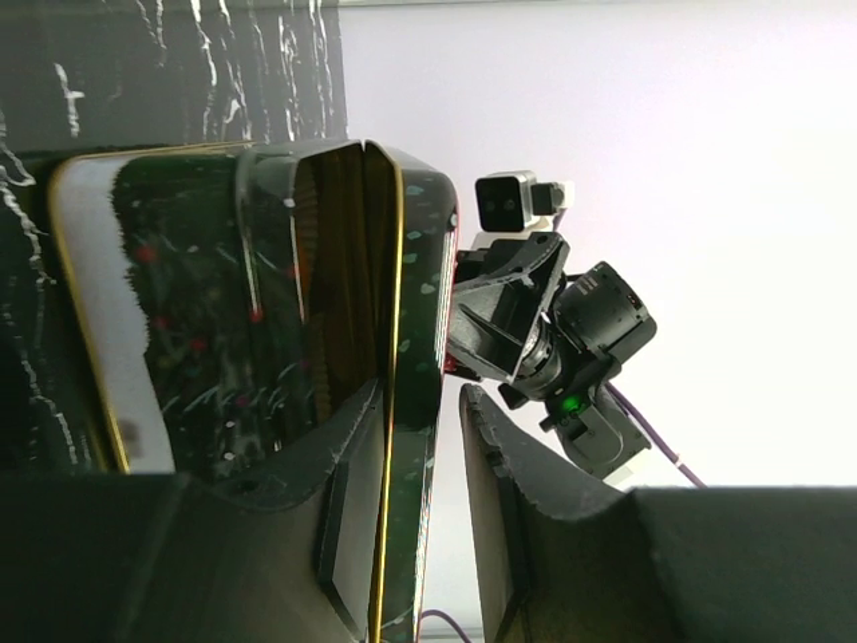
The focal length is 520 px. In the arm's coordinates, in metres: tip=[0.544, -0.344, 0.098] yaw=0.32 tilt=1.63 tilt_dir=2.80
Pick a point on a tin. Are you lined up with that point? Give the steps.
Tin: pixel (201, 295)
Spot straight below the gripper: (130, 410)
Error right in the image ≈ -0.028 m (measured parallel to the ground, though from here the point appears right of the landing spot)
Error up in the image ≈ -0.028 m (measured parallel to the ground, though from here the point appears above the landing spot)
Image right, in the arm's axes = (cos(yaw), sin(yaw)) = (cos(0.32), sin(0.32)) = (0.949, 0.315)
Image up, in the arm's axes = (-sin(yaw), cos(yaw)) = (-0.315, 0.949)
Move = error right × image right + error up × image up = -0.028 × (0.949, 0.315) + (-0.028) × (-0.315, 0.949) = (-0.018, -0.035) m
Target = tip + move = (0.544, -0.344) + (-0.018, -0.035) = (0.526, -0.379) m
Distance to move = √((-0.018)² + (-0.035)²) = 0.039 m
Lined up (within 0.02 m)? 0.039 ≥ 0.02, so no
